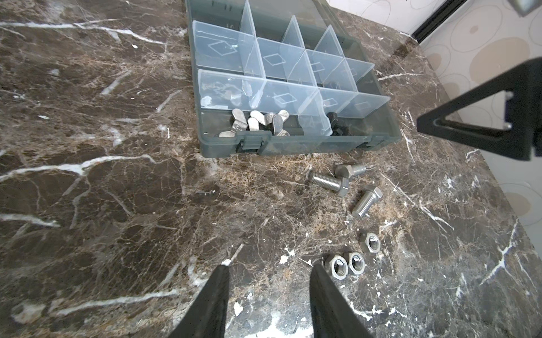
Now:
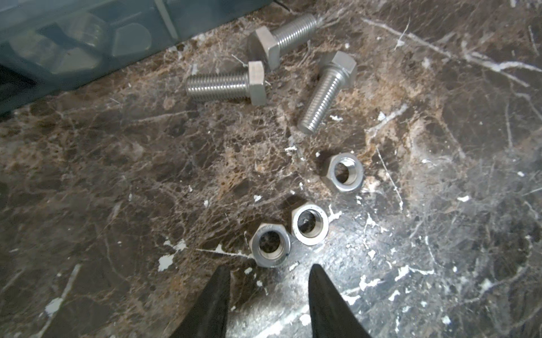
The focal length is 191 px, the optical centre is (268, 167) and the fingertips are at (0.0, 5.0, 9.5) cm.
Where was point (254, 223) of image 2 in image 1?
[326, 254]
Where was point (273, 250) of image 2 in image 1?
[338, 271]
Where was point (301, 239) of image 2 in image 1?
[352, 270]
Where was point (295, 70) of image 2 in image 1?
[351, 184]
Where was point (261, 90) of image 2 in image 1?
[346, 191]
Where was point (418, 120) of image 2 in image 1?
[401, 230]
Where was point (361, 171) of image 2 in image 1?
[379, 245]
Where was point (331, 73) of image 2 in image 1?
[371, 193]
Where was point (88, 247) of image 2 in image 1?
[249, 236]
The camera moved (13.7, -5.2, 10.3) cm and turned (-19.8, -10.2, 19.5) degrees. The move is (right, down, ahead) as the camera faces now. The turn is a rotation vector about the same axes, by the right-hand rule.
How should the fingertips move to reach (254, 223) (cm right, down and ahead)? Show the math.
Match in image 1: (326, 254)
Lens distortion: small
Corrected for the turn = (326, 254) rotated by (19.8, 10.2, -19.5) degrees = (375, 158)
Disparity in x = 375 − 254 = 121 px
Pixels from centre = 375 − 268 = 107 px
Depth = (focal length × move right − pixels from centre × move ahead) / disparity = (191 × 13.7 − 107 × 10.3) / 121 = (2616.7 − 1102.1) / 121 = 1514.6 / 121 = 12.5 cm
Right of the camera ≈ -0.9 cm
Down from the camera ≈ 3.4 cm
From the fingertips = (right, down, depth) − fingertips = (-0.9, 3.4, 12.5) − (0.0, 5.0, 9.5) = (-0.9, -1.6, 3.0) cm
Would closing now pinch that exact spot? no
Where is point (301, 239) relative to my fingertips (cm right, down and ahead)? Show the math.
Match in image 1: (352, 270)
Lens distortion: small
Corrected for the turn = (352, 270) rotated by (19.8, 10.2, -19.5) degrees = (406, 165)
Disparity in x = 406 − 301 = 105 px
Pixels from centre = 406 − 268 = 138 px
Depth = (focal length × move right − pixels from centre × move ahead) / disparity = (191 × 13.7 − 138 × 10.3) / 105 = (2616.7 − 1421.4) / 105 = 1195.3 / 105 = 11.4 cm
Right of the camera ≈ 1.9 cm
Down from the camera ≈ 4.0 cm
From the fingertips = (right, down, depth) − fingertips = (1.9, 4.0, 11.4) − (0.0, 5.0, 9.5) = (1.9, -1.0, 1.9) cm
Would closing now pinch that exact spot? no
